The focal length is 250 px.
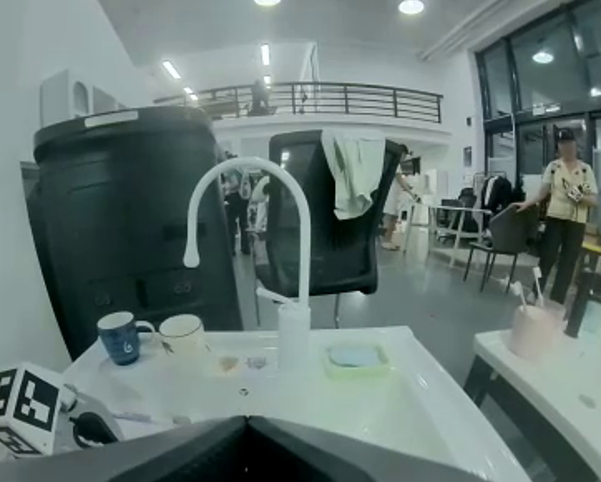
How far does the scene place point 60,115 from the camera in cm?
122.5

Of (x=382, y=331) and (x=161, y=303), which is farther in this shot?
(x=161, y=303)

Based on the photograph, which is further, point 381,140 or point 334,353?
point 381,140

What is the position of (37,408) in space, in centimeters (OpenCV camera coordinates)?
(-25.1, 15.0, 12.2)

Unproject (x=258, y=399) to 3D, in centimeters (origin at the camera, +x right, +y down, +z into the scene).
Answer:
(-6.9, 28.4, 38.7)

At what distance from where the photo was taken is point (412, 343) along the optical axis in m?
0.475

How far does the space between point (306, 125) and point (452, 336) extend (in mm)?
5457

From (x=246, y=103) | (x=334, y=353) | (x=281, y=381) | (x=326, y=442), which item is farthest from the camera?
(x=246, y=103)

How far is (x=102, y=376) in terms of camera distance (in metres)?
0.331

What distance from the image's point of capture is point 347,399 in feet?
1.321

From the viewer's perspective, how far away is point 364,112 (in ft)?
19.836

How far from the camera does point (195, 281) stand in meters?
0.666

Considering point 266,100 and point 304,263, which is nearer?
point 304,263

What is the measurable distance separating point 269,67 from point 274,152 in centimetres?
601.3

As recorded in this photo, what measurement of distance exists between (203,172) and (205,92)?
5.788m

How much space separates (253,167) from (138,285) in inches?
18.92

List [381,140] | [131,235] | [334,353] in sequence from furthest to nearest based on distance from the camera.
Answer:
[381,140] → [131,235] → [334,353]

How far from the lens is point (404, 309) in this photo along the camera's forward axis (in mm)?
1943

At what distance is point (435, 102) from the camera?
6.075m

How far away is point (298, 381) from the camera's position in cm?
39.2

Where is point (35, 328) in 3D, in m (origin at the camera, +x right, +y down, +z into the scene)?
(-0.653, 0.184, 0.383)

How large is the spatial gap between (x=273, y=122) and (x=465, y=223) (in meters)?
4.363

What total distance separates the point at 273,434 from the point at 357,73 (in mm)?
7192
